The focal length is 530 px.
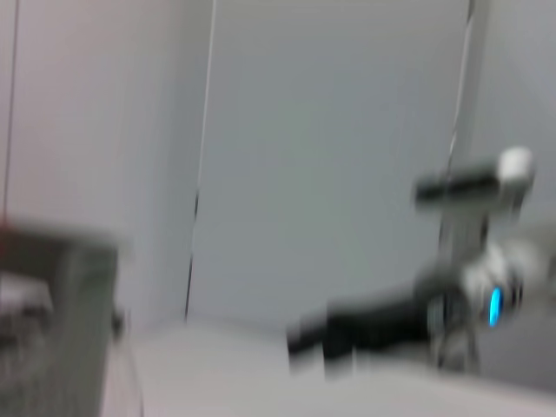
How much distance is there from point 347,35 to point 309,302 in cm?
42.2

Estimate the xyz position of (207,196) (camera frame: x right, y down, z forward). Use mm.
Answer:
(-110, -26, 885)

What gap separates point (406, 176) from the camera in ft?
2.641

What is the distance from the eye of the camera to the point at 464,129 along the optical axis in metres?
0.794

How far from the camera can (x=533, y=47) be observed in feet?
2.512

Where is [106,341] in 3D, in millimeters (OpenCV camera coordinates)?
(-91, 71, 292)

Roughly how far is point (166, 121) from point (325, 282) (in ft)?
1.145

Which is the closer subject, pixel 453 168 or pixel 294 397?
pixel 294 397

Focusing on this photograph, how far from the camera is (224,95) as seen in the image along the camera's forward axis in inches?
34.28

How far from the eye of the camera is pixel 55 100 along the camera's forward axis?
571 millimetres

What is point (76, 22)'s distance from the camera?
0.585 metres

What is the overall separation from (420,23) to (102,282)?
0.676 metres

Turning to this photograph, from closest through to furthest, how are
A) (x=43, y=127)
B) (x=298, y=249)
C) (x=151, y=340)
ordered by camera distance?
(x=43, y=127)
(x=151, y=340)
(x=298, y=249)

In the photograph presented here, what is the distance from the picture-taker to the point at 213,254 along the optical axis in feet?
2.908

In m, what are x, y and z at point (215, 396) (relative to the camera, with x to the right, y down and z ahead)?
(-0.063, 0.202, 0.581)

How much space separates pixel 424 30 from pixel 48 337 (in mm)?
722

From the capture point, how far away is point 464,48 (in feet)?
2.560

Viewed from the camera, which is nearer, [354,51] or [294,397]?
[294,397]

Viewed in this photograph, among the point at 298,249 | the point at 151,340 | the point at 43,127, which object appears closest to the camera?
the point at 43,127

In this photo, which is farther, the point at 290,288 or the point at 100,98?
the point at 290,288

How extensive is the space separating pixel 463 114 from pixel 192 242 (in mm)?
473

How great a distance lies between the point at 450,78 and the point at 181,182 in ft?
1.423

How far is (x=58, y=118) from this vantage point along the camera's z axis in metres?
0.579
